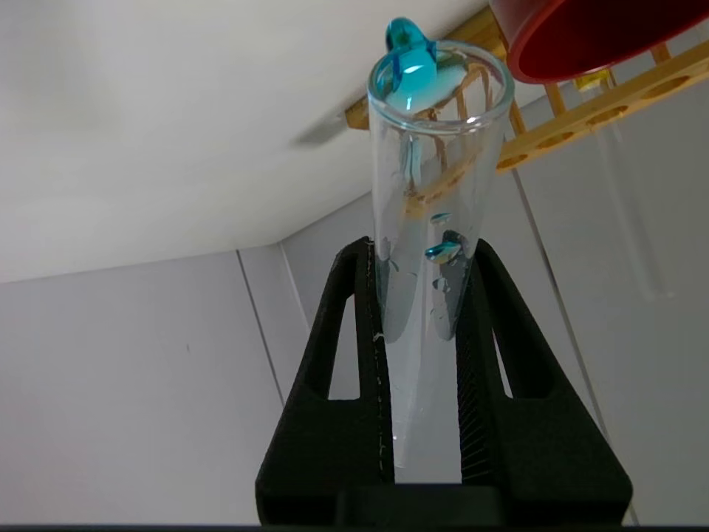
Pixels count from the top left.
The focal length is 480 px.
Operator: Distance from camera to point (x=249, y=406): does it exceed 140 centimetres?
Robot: No.
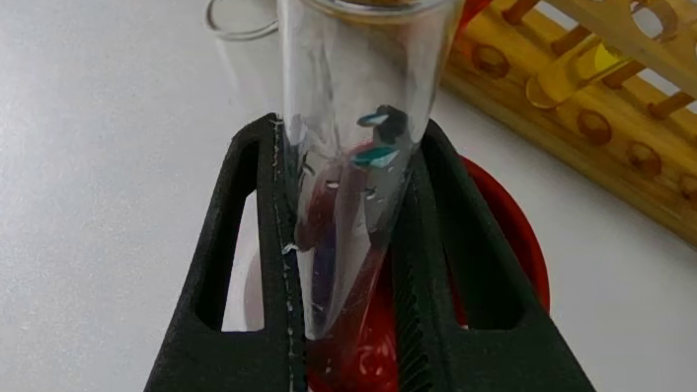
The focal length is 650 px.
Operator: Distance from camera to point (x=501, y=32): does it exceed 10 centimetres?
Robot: Yes.
